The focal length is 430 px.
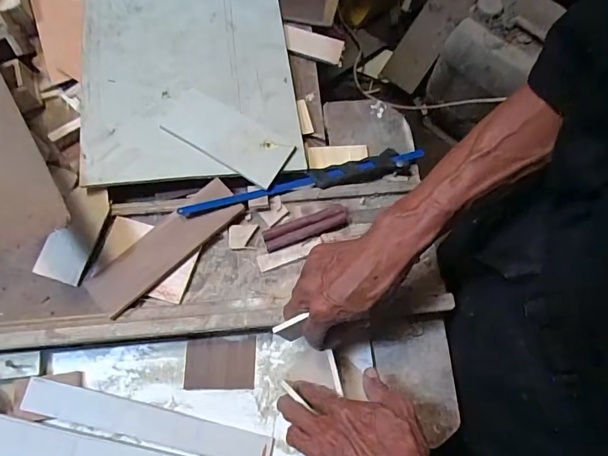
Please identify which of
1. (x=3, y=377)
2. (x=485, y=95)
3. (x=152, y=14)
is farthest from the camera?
(x=485, y=95)

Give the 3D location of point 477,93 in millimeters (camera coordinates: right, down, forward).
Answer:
(428, -333, 1063)

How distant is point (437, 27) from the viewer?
130.5 cm

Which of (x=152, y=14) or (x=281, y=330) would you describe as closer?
(x=281, y=330)

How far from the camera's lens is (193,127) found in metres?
0.51

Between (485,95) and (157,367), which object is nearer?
(157,367)

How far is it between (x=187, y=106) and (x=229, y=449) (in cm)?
39.0

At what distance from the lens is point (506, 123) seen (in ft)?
1.15

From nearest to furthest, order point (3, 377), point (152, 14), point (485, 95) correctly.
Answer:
point (3, 377) → point (152, 14) → point (485, 95)

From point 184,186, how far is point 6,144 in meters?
0.18

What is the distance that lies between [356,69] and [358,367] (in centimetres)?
112.4

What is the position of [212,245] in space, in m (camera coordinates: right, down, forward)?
(-0.105, 0.021, 0.496)

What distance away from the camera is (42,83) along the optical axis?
55.7 cm

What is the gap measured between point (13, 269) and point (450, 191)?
1.552 feet

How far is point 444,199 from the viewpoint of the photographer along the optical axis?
14.19 inches

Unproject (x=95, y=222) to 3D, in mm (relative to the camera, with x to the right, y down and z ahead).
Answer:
(-242, -6, 497)

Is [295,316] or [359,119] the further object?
[359,119]

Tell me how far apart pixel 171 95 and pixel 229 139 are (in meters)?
0.09

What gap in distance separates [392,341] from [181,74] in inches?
16.05

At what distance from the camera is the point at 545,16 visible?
1.05 m

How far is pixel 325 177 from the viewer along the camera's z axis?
51.3cm

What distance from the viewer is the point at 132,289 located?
46.8 centimetres

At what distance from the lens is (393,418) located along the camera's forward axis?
35.6cm
